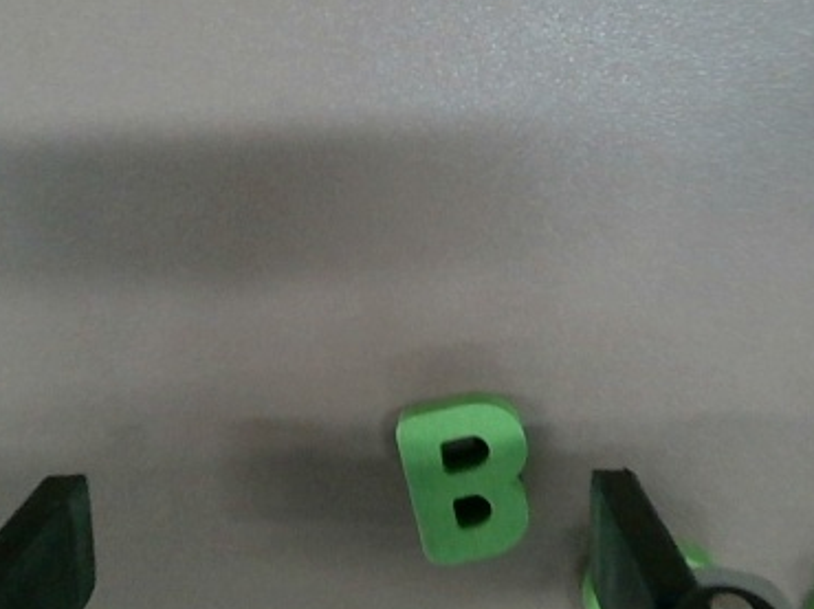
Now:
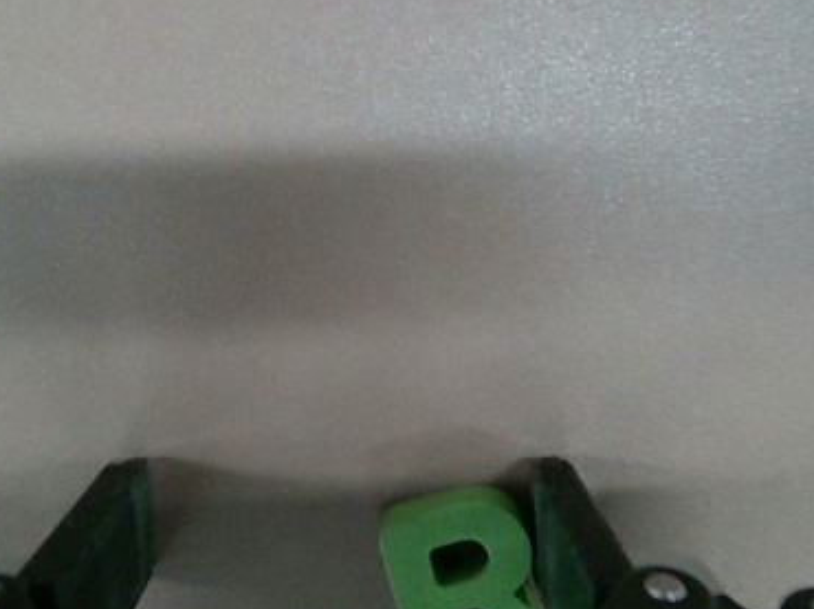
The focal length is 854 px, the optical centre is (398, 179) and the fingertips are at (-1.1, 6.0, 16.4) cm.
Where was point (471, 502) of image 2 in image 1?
[476, 404]
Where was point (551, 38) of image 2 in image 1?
[530, 3]
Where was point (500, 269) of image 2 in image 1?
[488, 205]
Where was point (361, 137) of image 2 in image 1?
[366, 92]
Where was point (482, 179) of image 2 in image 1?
[471, 128]
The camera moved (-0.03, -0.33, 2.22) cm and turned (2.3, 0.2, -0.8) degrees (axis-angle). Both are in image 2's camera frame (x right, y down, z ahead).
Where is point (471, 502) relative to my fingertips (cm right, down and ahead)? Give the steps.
In image 1: (476, 404)
Lens distortion: small
Without the rotation = (476, 404) rotated by (-2.3, -0.2, 0.8) degrees = (470, 442)
Disparity in y = 442 - 502 = -60 px
Pixels from centre = 442 - 179 = 263 px
Depth = (focal length × move down - pixels from centre × move ahead) / disparity = (854 × (-0.33) - 263 × 2.22) / (-60) = (-281.82 - 583.86) / (-60) = -865.68 / (-60) = 14.4 cm
Right of the camera = (x - centre x) × depth / focal length = (471 - 398) × 14.4 / 854 = 1.2 cm
Down from the camera = (y - centre y) × depth / focal length = (502 - 179) × 14.4 / 854 = 5.4 cm
Offset = (right, down, depth) - fingertips = (1.2, 5.4, 14.4) - (-1.1, 6.0, 16.4) = (2.3, -0.6, -2.0) cm
Between the fingers? maybe
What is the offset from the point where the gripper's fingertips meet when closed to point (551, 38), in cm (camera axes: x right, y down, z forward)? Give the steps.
In image 1: (530, 3)
Lens distortion: small
Without the rotation = (530, 3) rotated by (-2.3, -0.2, 0.8) degrees = (528, 40)
Disparity in x = 528 - 551 = -23 px
Pixels from centre = 528 - 398 = 130 px
Depth = (focal length × move right - pixels from centre × move ahead) / disparity = (854 × (-0.03) - 130 × 2.22) / (-23) = (-25.62 - 288.6) / (-23) = -314.22 / (-23) = 13.7 cm
Right of the camera = (x - centre x) × depth / focal length = (551 - 398) × 13.7 / 854 = 2.5 cm
Down from the camera = (y - centre y) × depth / focal length = (38 - 179) × 13.7 / 854 = -2.3 cm
Offset = (right, down, depth) - fingertips = (2.5, -2.3, 13.7) - (-1.1, 6.0, 16.4) = (3.6, -8.3, -2.7) cm
Between the fingers? no
